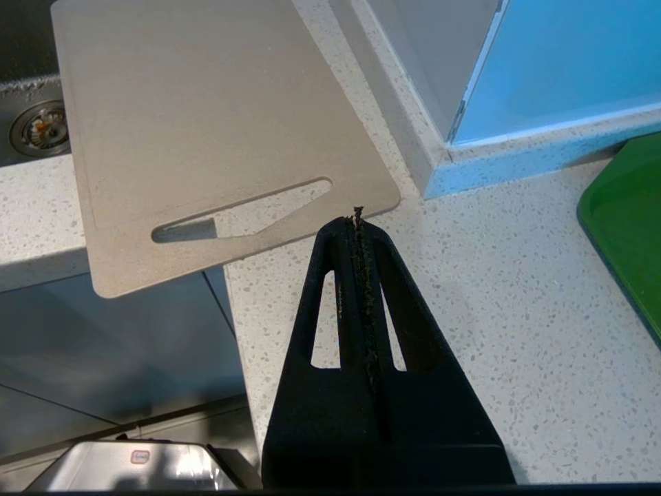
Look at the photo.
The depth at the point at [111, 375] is 683mm.
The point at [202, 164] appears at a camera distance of 376mm.
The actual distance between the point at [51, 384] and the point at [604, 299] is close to 718mm.
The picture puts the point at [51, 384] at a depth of 644mm.
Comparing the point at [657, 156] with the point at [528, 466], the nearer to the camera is the point at [528, 466].
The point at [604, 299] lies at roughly 336mm from the camera.
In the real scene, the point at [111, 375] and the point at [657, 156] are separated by 747mm, point to point.
